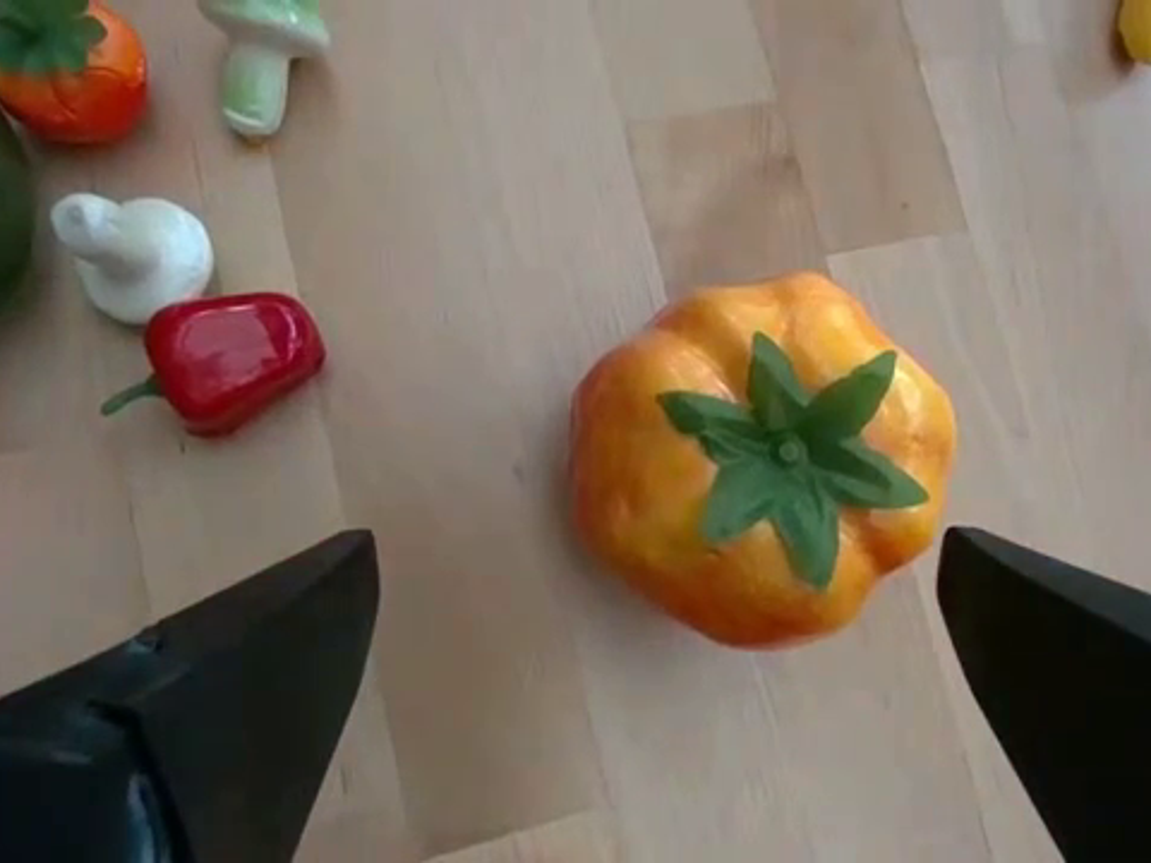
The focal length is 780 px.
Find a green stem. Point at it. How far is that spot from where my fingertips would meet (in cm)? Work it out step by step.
Where the fingertips would meet: at (659, 566), depth ≈ 10.9 cm
Green stem: at (763, 456), depth ≈ 14.7 cm
Forward = object depth - fingertip depth = 14.7 - 10.9 = 3.8 cm
Right of the fingertips ≈ 2.3 cm
Down from the fingertips ≈ -1.4 cm
Total distance = √(forward² + right² + down²) = √(3.8² + 2.3² + (-1.4)²) = 4.7 cm
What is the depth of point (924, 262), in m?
0.225
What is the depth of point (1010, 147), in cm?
23.4
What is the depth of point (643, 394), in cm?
15.1
